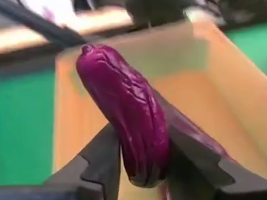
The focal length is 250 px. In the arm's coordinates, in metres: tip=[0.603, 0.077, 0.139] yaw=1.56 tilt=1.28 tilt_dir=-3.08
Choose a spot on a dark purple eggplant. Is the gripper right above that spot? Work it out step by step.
Dark purple eggplant: pixel (125, 115)
Where the gripper would land: (142, 132)
Offset right in the picture: about -0.003 m
Offset up in the picture: about -0.011 m, ignoring height (the point only appears above the landing spot because of the viewpoint)
Picture right, in the arm's axes = (cos(yaw), sin(yaw)) = (cos(1.56), sin(1.56)) = (0.011, 1.000)
Picture up, in the arm's axes = (-sin(yaw), cos(yaw)) = (-1.000, 0.011)
Move = offset right * picture right + offset up * picture up = -0.003 * (0.011, 1.000) + (-0.011) * (-1.000, 0.011) = (0.011, -0.003) m
New position = tip + move = (0.603, 0.077) + (0.011, -0.003) = (0.614, 0.074) m
Length of the move = sqrt(0.011^2 + (-0.003)^2) = 0.011 m
Lined up (within 0.02 m)? 0.011 < 0.02, so yes
